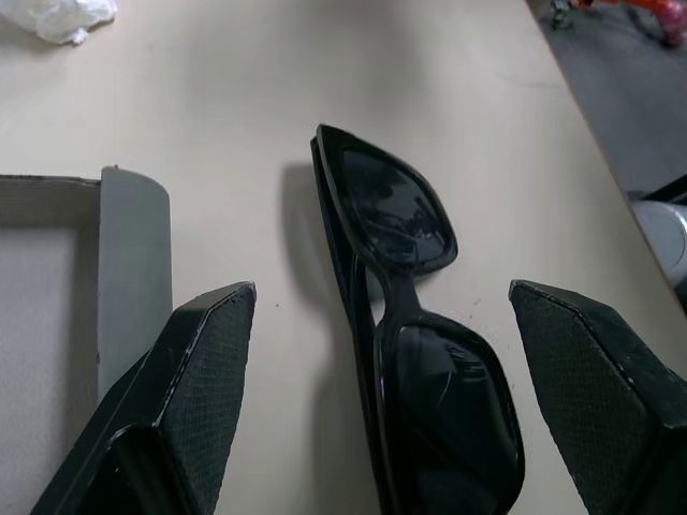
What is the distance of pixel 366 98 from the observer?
192mm

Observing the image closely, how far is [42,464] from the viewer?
111 millimetres

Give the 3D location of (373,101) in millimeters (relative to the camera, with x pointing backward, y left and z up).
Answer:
(-191, -13, 74)

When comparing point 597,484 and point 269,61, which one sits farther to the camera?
point 269,61

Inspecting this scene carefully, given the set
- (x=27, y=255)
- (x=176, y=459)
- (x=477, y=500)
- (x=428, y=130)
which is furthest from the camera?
(x=428, y=130)

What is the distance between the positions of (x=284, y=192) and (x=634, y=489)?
13.6 centimetres

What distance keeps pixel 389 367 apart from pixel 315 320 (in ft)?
0.13

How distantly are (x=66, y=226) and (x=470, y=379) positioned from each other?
0.14 metres

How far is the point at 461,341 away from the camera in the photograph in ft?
0.41

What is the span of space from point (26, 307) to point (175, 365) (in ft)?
0.32

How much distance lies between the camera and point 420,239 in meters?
0.15

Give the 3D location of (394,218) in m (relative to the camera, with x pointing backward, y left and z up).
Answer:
(-0.144, -0.017, 0.015)

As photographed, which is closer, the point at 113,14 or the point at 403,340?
the point at 403,340

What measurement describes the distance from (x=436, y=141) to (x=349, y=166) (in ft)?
0.19

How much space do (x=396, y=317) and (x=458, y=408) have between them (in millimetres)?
29

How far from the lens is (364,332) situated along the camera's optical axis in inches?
5.27

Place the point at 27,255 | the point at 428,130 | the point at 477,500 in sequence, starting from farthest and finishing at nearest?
the point at 428,130
the point at 27,255
the point at 477,500

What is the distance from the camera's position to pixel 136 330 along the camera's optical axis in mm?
99

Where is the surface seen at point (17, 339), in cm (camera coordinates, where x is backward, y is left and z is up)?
(-12.4, 9.9, -2.3)

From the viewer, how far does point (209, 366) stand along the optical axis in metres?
0.07

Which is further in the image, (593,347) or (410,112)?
(410,112)

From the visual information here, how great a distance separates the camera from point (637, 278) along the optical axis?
0.551 feet

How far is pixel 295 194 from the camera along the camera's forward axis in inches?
6.41
